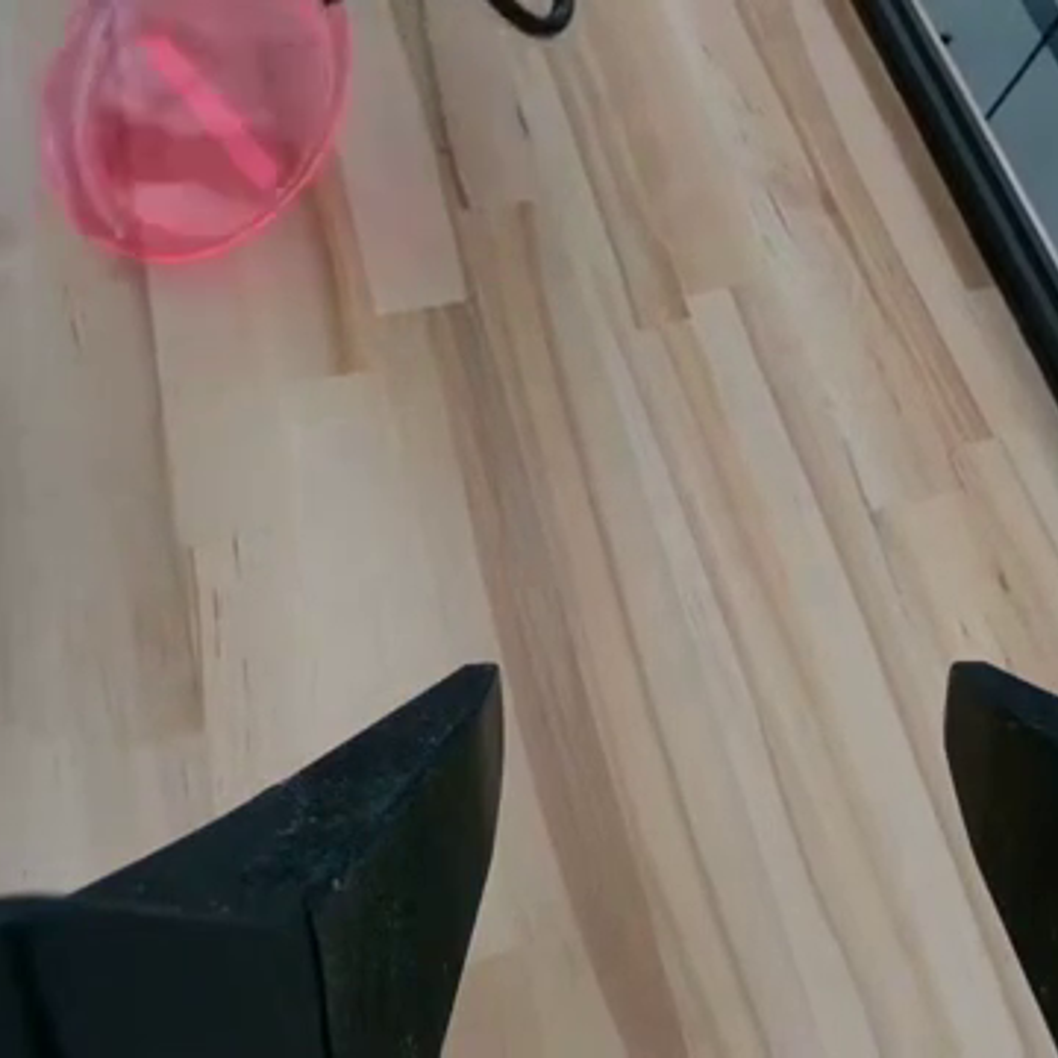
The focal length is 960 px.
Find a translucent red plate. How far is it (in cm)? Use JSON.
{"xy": [192, 104], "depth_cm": 45.4}
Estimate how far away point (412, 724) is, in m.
0.087
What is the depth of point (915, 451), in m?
0.424
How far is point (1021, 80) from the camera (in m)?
1.733
